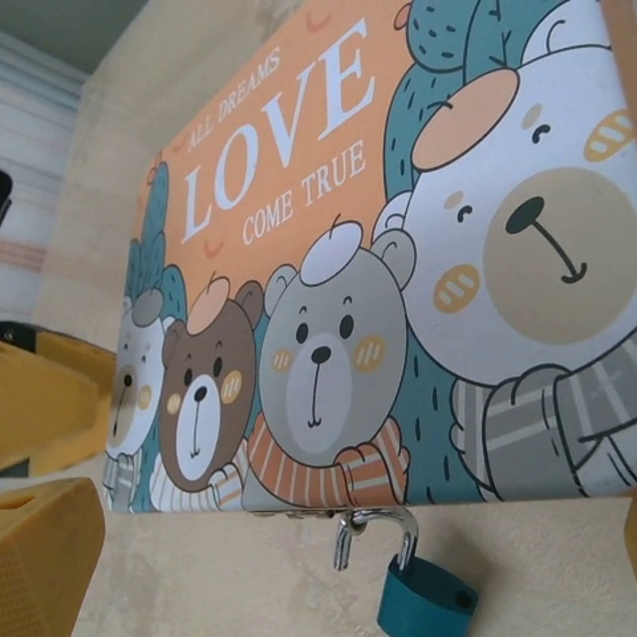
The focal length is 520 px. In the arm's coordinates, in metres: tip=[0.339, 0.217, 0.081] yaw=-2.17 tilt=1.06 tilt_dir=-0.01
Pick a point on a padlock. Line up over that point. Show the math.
Padlock: pixel (427, 589)
Spot straight below the gripper: (363, 503)
Error right in the picture ≈ -0.028 m (measured in the arm's xy plane; from this camera angle, the point appears right of the landing spot)
Error up in the picture ≈ -0.021 m
Picture right, in the arm's axes = (cos(yaw), sin(yaw)) = (cos(-2.17), sin(-2.17)) = (-0.564, -0.826)
Picture up, in the arm's axes = (-sin(yaw), cos(yaw)) = (0.826, -0.564)
Move = error right × picture right + error up × picture up = -0.028 × (-0.564, -0.826) + (-0.021) × (0.826, -0.564) = (-0.002, 0.035) m
Target = tip + move = (0.339, 0.217) + (-0.002, 0.035) = (0.337, 0.252) m
Distance to move = √((-0.002)² + 0.035²) = 0.035 m
Lined up to begin with (within 0.02 m)? 0.035 ≥ 0.02, so no
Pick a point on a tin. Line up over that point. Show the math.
Tin: pixel (376, 226)
Spot straight below the gripper: (363, 503)
Error right in the picture ≈ 0.011 m
Error up in the picture ≈ 0.050 m
Picture right, in the arm's axes = (cos(yaw), sin(yaw)) = (cos(-2.17), sin(-2.17)) = (-0.564, -0.826)
Picture up, in the arm's axes = (-sin(yaw), cos(yaw)) = (0.826, -0.564)
Move = error right × picture right + error up × picture up = 0.011 × (-0.564, -0.826) + 0.050 × (0.826, -0.564) = (0.035, -0.037) m
Target = tip + move = (0.339, 0.217) + (0.035, -0.037) = (0.374, 0.180) m
Distance to move = √(0.035² + (-0.037)²) = 0.051 m
Lined up to begin with (within 0.02 m)? 0.051 ≥ 0.02, so no
